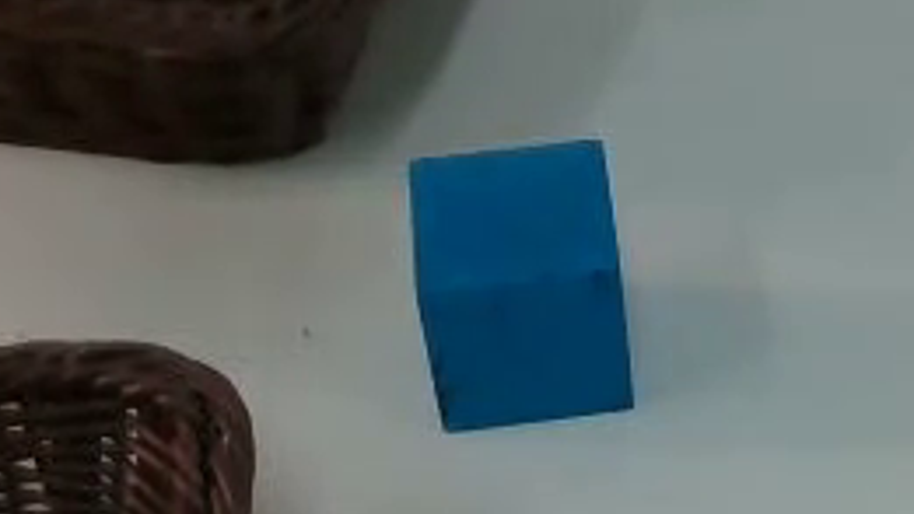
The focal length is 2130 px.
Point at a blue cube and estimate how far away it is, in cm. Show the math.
Position in the image: (523, 284)
Endpoints: (502, 147), (536, 421)
Apparent size = sqrt((536 - 502)^2 + (421 - 147)^2) = 276 px
True size: about 6.8 cm
Depth = focal length * true size / apparent size = 2130 * 6.8 / 276 = 52.5 cm
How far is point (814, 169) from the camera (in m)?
0.597
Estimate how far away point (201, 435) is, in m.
0.447
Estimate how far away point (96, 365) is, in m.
0.462
